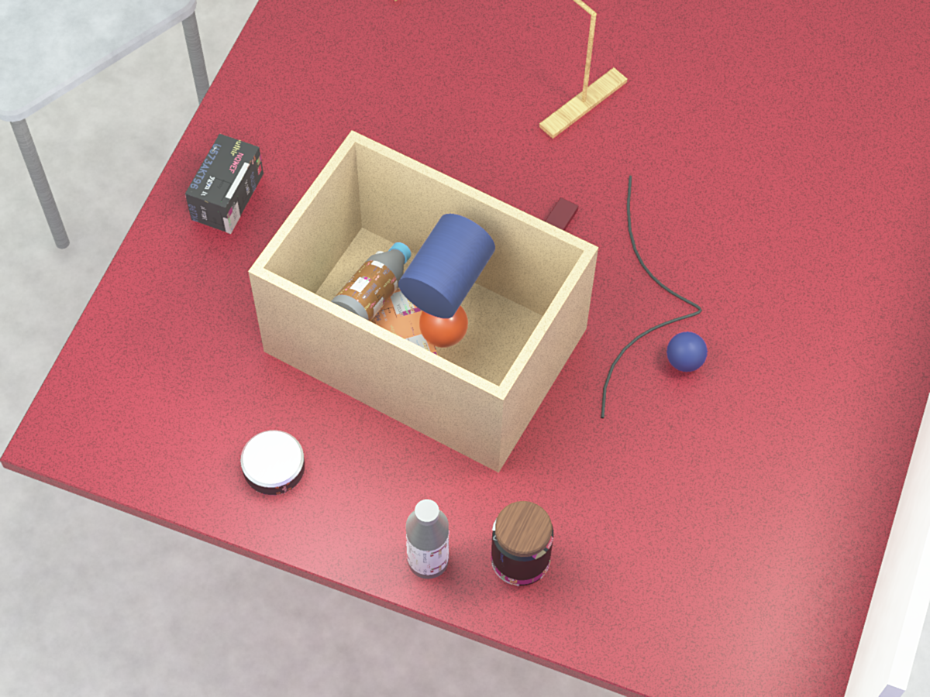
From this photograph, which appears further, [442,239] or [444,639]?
[444,639]

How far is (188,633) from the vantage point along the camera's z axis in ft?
10.078

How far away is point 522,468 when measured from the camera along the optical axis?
2346 millimetres

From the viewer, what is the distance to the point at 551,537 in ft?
7.198

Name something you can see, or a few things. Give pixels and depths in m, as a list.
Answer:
- ball [687, 351]: 2.375 m

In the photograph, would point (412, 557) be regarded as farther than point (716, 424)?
No

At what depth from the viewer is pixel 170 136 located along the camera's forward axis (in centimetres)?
359.3

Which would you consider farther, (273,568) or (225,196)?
(273,568)

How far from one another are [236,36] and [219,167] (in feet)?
4.285

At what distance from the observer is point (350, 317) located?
7.231 feet

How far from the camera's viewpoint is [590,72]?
2672 millimetres

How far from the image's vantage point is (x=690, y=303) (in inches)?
97.21

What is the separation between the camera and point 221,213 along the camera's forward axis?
2480mm

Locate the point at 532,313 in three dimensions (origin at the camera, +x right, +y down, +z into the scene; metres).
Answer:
(0.097, -0.051, 2.460)

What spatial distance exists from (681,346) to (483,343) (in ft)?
0.922

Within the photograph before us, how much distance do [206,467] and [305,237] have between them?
343 mm

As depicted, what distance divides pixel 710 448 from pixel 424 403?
0.406 metres

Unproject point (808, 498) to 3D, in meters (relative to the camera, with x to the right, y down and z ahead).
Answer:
(0.468, 0.204, 2.328)
